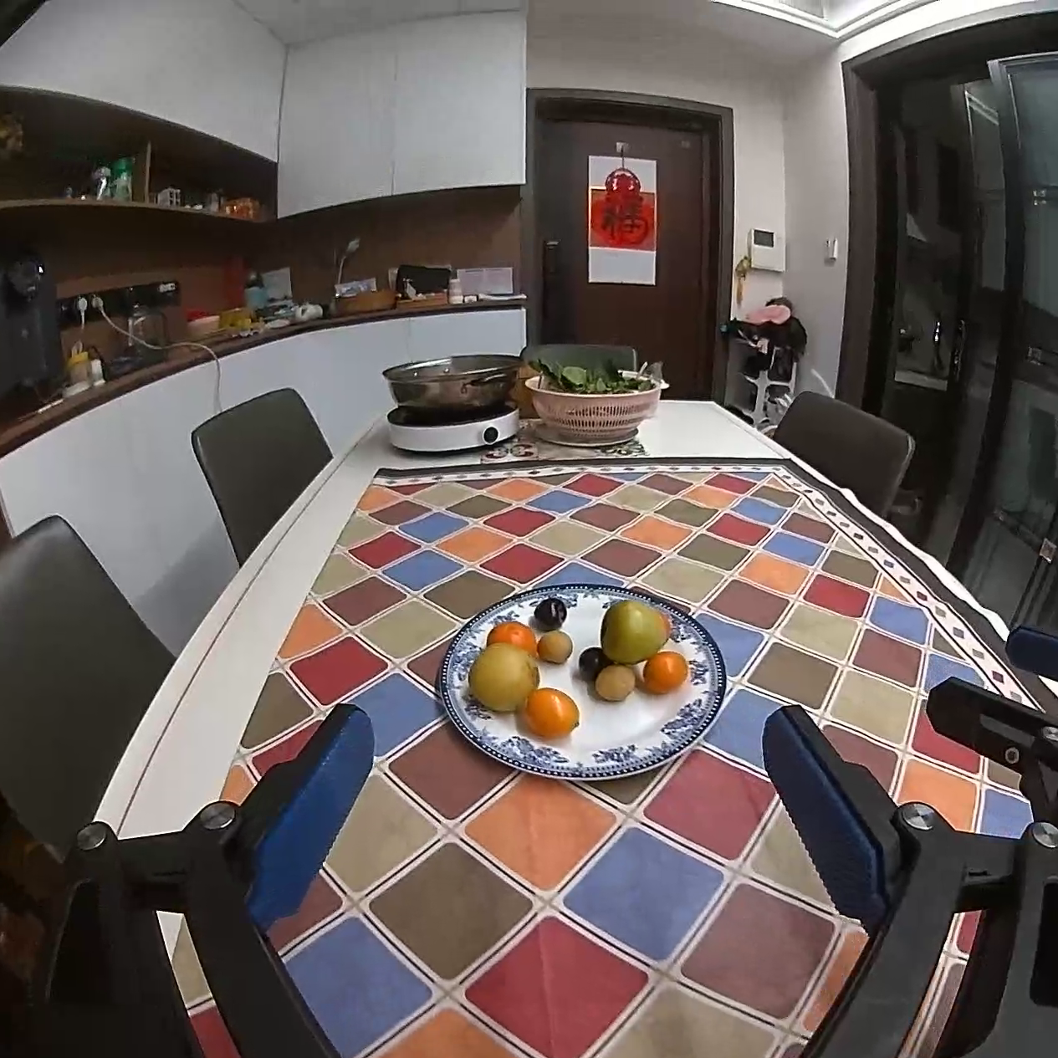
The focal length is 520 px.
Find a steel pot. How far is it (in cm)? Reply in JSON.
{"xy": [455, 386], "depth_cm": 81.2}
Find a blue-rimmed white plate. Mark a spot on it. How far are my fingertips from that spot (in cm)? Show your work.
Where the fingertips would meet: pixel (567, 702), depth ≈ 13.1 cm
Blue-rimmed white plate: pixel (626, 738), depth ≈ 34.1 cm
Forward = object depth - fingertip depth = 34.1 - 13.1 = 21.0 cm
Right of the fingertips ≈ 4.1 cm
Down from the fingertips ≈ 8.2 cm
Distance = √(forward² + right² + down²) = √(21.0² + 4.1² + 8.2²) = 22.9 cm
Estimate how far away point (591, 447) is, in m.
0.91
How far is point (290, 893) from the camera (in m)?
0.07
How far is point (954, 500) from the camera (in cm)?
138.4
